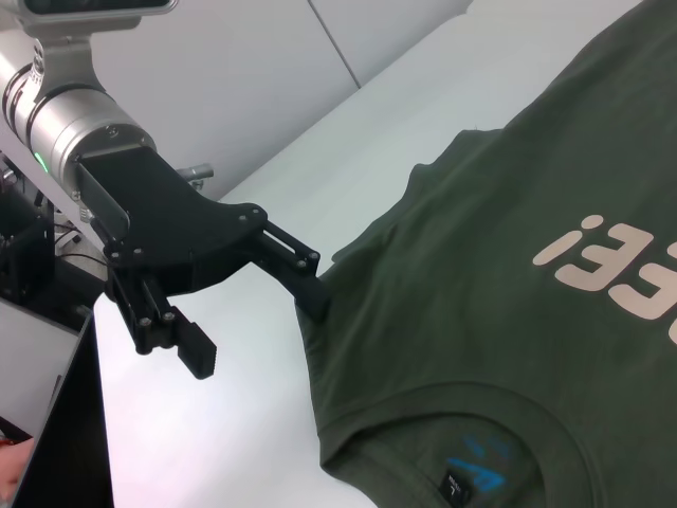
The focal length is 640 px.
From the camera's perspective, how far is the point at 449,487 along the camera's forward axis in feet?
1.061

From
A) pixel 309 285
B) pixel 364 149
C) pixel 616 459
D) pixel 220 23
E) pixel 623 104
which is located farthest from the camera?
pixel 220 23

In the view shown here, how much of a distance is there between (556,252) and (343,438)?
17.6 cm

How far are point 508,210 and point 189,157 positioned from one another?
1.641 feet

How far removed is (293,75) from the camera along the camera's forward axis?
848 mm

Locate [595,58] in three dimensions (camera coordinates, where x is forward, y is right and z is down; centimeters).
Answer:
(55.2, 21.3, -17.0)

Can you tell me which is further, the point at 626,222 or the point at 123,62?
the point at 123,62

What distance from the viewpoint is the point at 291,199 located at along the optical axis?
721 mm

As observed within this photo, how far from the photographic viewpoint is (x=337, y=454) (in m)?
0.382

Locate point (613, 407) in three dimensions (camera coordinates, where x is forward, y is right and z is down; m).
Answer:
(0.306, 0.127, 0.071)

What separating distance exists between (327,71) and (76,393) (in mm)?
506

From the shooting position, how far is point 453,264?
44.8 centimetres

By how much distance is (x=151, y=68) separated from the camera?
77.7 cm

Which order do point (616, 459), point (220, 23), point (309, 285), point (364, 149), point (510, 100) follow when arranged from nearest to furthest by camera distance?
1. point (616, 459)
2. point (309, 285)
3. point (510, 100)
4. point (364, 149)
5. point (220, 23)

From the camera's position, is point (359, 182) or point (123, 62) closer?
point (359, 182)

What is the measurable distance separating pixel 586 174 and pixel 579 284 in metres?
0.105

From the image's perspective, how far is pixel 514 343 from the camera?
1.209 ft

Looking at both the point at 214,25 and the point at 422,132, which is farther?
the point at 214,25

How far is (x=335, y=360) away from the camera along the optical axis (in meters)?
0.436

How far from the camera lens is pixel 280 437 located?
428 mm

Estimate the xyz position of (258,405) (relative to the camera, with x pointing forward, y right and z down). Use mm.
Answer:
(467, -63, 108)

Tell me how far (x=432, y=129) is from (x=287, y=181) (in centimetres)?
20.6

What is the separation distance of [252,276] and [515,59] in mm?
341
